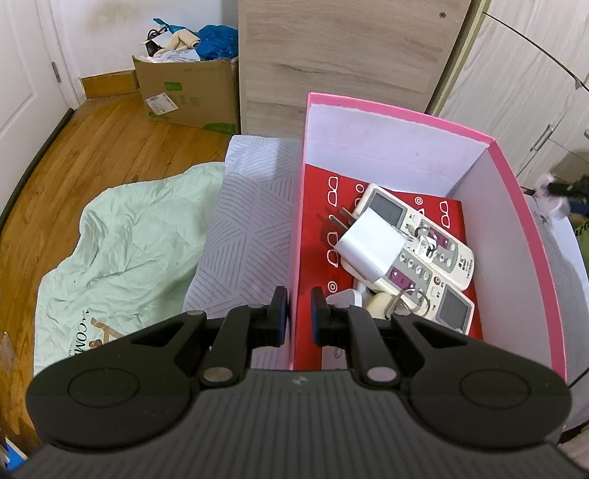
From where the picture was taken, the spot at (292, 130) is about 69.9 cm away.
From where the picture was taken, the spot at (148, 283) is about 55.8 cm away.
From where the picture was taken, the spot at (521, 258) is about 19.0 cm away.
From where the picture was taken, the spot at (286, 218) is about 27.4 cm away.
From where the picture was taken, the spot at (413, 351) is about 6.9 cm away.
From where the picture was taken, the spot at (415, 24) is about 39.8 cm away.
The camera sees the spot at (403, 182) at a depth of 29.8 cm.
